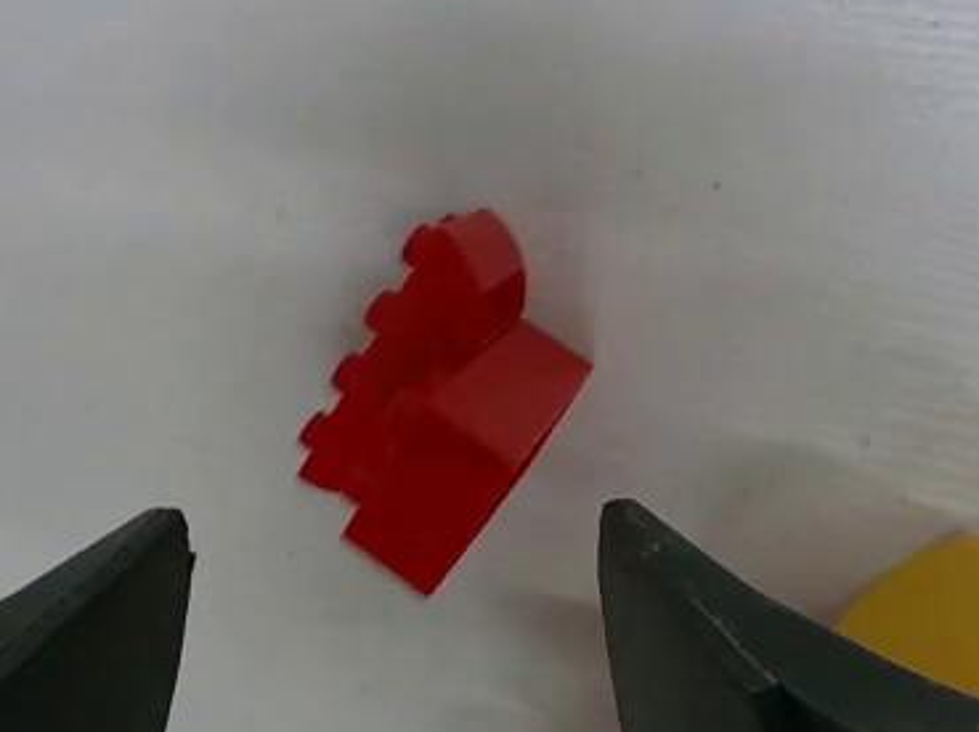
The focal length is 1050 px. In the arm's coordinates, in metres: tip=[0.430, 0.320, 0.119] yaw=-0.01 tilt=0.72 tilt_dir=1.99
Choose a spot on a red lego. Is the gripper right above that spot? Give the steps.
Red lego: at (457, 393)
Where the gripper would land: (456, 468)
Error right in the image ~ -0.003 m
Error up in the image ~ 0.010 m
Image right, in the arm's axes = (cos(yaw), sin(yaw)) = (cos(-0.01), sin(-0.01)) = (1.000, -0.010)
Image up, in the arm's axes = (-sin(yaw), cos(yaw)) = (0.010, 1.000)
Move = error right * image right + error up * image up = -0.003 * (1.000, -0.010) + 0.010 * (0.010, 1.000) = (-0.003, 0.010) m
Goal = tip + move = (0.430, 0.320) + (-0.003, 0.010) = (0.427, 0.330) m
Length of the move = sqrt((-0.003)**2 + 0.010**2) = 0.010 m
Lined up (within 0.02 m)? 0.010 < 0.02, so yes
